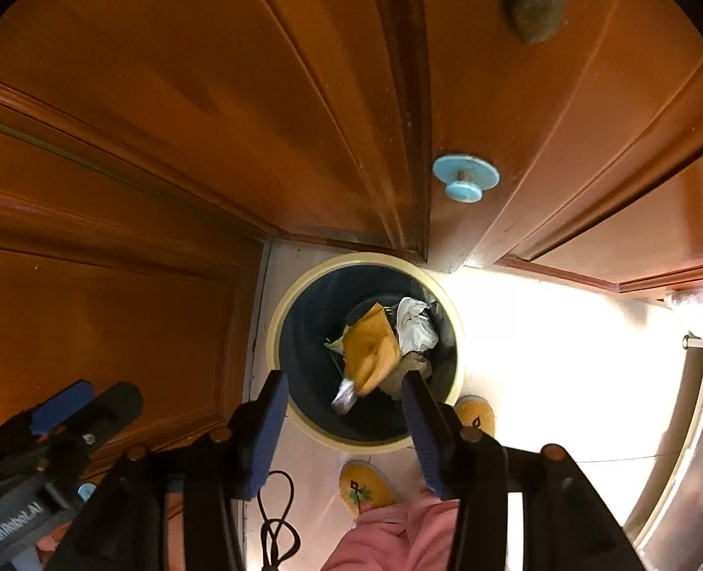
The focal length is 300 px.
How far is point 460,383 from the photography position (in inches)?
11.93

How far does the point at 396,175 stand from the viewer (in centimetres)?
18.8

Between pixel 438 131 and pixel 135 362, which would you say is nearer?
pixel 438 131

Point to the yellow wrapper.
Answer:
[370,349]

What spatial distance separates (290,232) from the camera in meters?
0.49

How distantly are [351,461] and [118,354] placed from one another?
0.49m

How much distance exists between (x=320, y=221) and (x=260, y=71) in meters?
0.27

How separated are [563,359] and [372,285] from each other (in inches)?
16.49

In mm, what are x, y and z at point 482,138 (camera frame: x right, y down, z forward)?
(58, -66, 112)

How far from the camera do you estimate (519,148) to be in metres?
0.11

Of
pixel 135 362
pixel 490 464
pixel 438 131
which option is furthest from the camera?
pixel 135 362

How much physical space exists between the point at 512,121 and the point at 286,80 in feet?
0.31

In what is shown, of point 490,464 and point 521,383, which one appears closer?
point 490,464

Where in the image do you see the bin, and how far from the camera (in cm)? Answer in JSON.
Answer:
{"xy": [294, 300], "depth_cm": 36.4}

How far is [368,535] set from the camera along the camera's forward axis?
0.38 meters

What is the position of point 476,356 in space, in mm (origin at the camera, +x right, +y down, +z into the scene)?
(236, 132, 514)

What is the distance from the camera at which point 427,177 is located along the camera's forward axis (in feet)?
0.56

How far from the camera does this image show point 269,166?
21.1cm

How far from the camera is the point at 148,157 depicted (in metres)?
0.20
